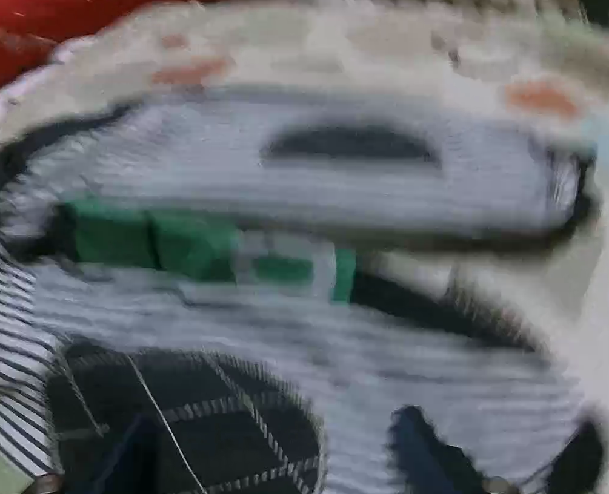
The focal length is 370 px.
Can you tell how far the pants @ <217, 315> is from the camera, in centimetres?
15.5 cm or so.

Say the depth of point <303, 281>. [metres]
Depth: 0.158 m.

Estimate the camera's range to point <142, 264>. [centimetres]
About 16.8 cm from the camera.

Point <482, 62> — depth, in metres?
The depth is 0.347 m.

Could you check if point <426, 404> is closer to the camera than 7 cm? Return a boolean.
False

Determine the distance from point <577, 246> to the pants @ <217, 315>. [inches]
My estimate is 7.9 in.

